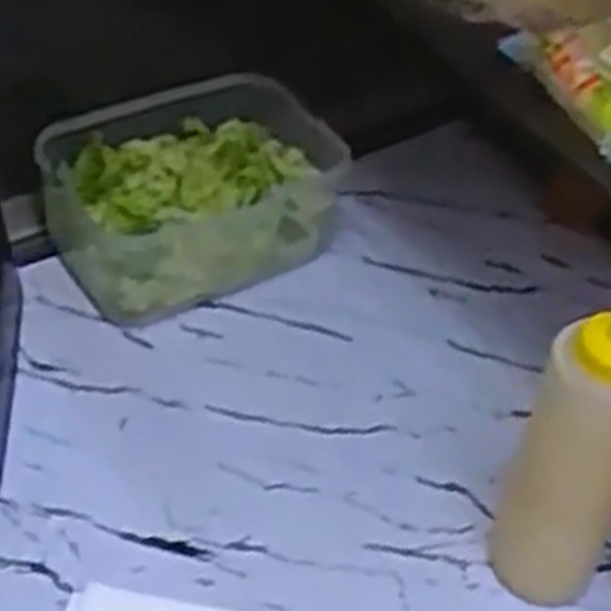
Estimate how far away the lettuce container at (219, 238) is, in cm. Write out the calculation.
Endpoints: (52, 241), (351, 151)
Real span ≈ 22.4 cm
Span in the image = √((351 - 52)² + (241 - 151)²) = 312 px
Focal length ≈ 1160 px
Distance from the camera = focal length · real span / span in the image = 1160 · 22.4 / 312 = 83.3 cm
